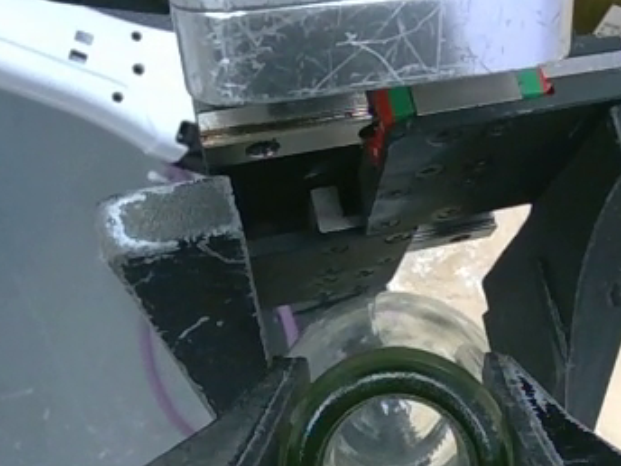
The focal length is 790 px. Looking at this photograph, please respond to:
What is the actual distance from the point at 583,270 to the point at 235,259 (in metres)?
0.072

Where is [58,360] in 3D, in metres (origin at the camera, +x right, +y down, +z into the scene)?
(-0.186, 0.096, 0.607)

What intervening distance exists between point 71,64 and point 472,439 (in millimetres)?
352

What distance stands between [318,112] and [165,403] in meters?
0.471

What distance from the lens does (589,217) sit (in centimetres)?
14.8

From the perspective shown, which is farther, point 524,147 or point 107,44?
point 107,44

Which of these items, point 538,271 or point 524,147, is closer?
point 524,147

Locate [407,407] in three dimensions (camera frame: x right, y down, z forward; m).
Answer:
(0.015, 0.027, 0.118)

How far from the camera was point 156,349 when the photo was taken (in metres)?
0.581

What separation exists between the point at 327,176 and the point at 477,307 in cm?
37.0

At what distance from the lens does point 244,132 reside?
0.444 feet

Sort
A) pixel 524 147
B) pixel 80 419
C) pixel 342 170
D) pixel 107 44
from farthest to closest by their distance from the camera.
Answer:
1. pixel 80 419
2. pixel 107 44
3. pixel 342 170
4. pixel 524 147

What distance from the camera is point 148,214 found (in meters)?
0.127

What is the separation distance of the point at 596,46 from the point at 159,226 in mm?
87

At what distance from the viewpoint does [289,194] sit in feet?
0.549

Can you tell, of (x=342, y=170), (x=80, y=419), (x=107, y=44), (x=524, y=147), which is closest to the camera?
(x=524, y=147)

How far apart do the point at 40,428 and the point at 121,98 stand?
0.297 meters

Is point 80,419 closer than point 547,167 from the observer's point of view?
No

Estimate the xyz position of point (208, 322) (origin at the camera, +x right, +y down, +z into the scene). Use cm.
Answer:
(-1.8, 1.6, 14.5)

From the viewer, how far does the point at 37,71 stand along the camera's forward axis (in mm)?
409

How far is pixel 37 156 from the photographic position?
660mm

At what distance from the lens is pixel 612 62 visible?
141mm

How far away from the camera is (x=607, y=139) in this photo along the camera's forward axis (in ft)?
0.454
